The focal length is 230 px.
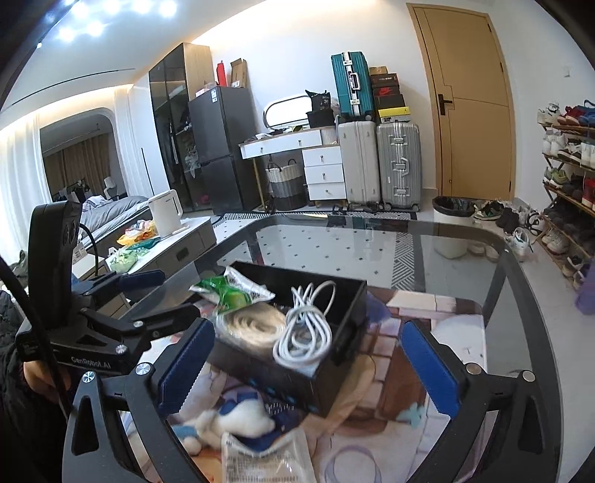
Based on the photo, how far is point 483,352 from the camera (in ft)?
0.592

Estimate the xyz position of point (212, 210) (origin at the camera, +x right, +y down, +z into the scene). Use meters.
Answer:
(-1.187, -0.574, 2.591)

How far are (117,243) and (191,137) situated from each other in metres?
1.766

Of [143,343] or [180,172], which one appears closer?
[143,343]

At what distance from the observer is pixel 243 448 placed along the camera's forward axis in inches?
5.10

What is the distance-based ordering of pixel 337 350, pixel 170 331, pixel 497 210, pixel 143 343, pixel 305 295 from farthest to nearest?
pixel 497 210 > pixel 305 295 > pixel 337 350 > pixel 170 331 > pixel 143 343

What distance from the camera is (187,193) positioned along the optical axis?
8.609ft

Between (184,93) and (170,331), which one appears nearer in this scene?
(170,331)

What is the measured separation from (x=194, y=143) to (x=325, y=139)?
159.6cm

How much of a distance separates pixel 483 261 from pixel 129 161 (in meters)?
4.016

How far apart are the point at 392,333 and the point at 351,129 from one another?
5.705 feet

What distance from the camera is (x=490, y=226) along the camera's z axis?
1.299m

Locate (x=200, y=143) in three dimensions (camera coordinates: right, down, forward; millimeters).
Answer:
(-1190, -1255, 2092)

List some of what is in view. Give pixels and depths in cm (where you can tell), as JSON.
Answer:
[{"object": "glass table", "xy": [372, 238]}, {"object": "packet", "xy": [231, 290], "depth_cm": 22.2}, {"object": "clear plastic bag", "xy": [264, 457]}, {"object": "cable", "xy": [305, 334]}]

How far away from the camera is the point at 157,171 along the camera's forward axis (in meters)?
2.553

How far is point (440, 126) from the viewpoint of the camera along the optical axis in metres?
1.625

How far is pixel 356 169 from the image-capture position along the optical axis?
5.696 ft

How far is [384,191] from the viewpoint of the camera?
1.752 m
